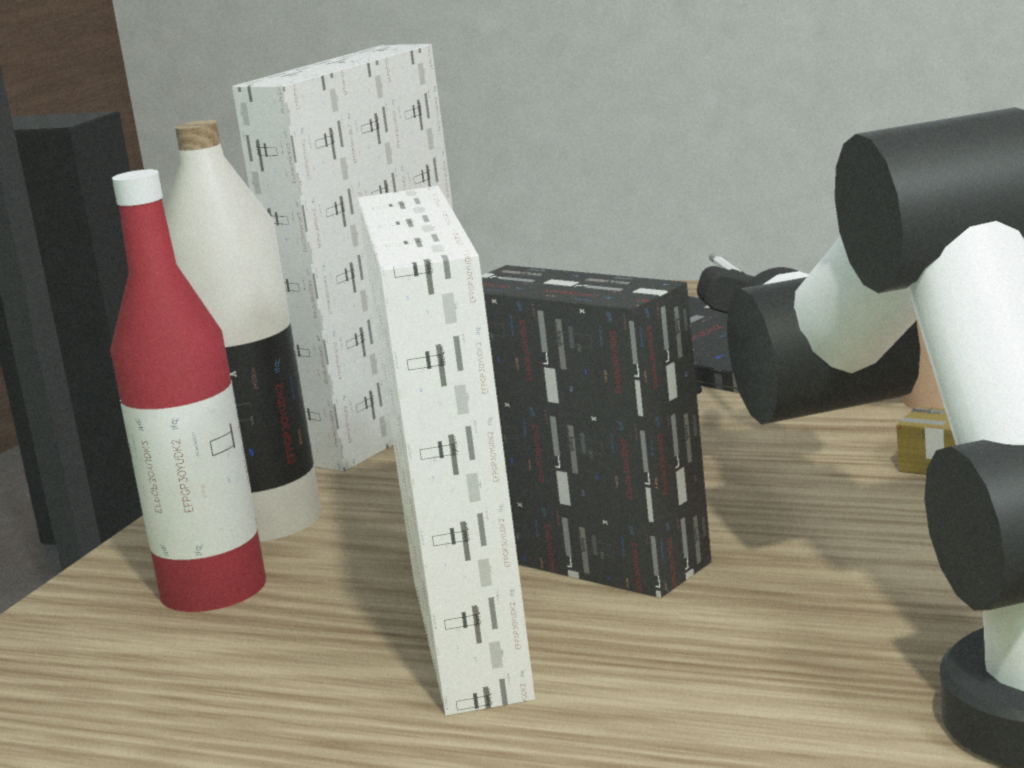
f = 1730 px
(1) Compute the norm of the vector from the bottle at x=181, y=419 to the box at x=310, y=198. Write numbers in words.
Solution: two hundred seventy-four millimetres
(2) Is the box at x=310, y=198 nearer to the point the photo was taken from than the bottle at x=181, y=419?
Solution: nope
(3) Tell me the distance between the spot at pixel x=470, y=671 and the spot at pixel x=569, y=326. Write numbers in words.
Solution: two hundred thirty-four millimetres
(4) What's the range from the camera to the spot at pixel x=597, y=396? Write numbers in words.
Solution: one thousand one hundred eleven millimetres
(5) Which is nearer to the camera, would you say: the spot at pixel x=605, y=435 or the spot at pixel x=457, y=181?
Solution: the spot at pixel x=605, y=435
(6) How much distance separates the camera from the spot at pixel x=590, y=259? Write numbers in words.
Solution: four thousand ninety-three millimetres
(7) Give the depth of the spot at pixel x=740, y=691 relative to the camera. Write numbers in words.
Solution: one thousand five millimetres
